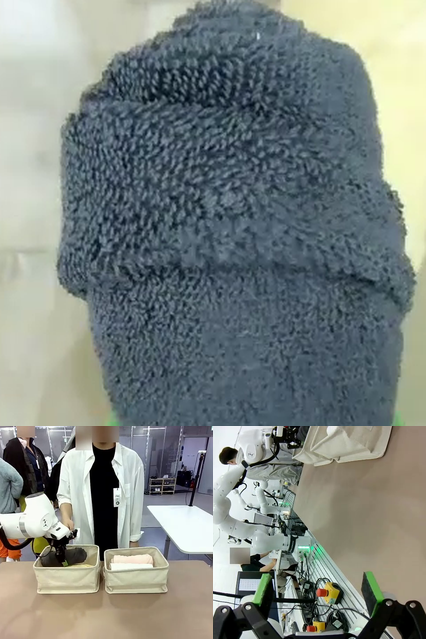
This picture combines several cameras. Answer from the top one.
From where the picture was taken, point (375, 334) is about 86 millimeters away.
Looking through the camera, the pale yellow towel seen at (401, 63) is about 152 millimeters away.
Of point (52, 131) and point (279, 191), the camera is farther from point (52, 131).
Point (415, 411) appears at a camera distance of 227 millimeters.
